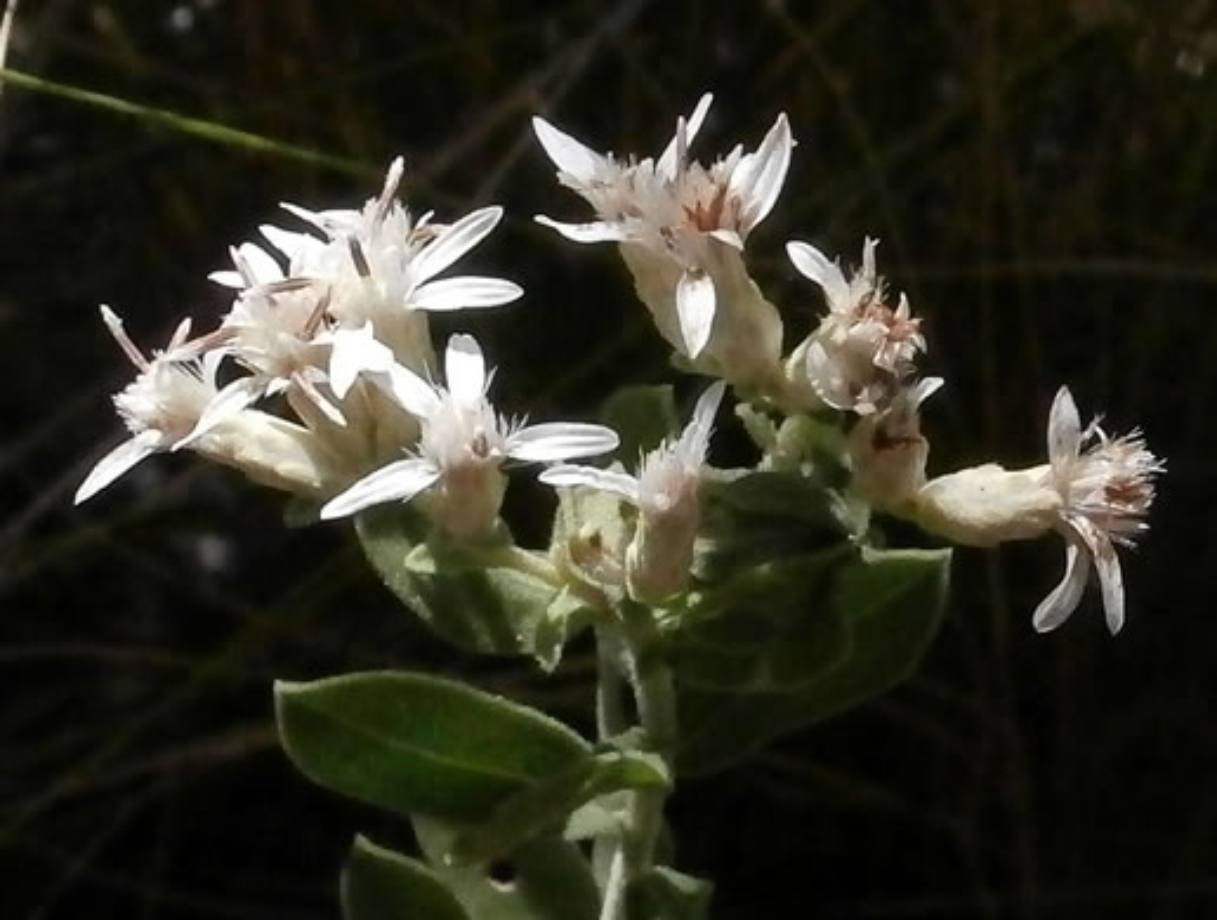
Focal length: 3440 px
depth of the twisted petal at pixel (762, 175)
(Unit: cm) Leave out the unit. 17.0
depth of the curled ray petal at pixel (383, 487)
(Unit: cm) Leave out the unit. 16.3
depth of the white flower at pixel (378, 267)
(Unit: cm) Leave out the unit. 17.1
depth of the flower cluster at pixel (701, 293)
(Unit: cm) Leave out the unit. 16.8
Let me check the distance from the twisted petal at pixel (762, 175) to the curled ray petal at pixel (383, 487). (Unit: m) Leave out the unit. 0.025
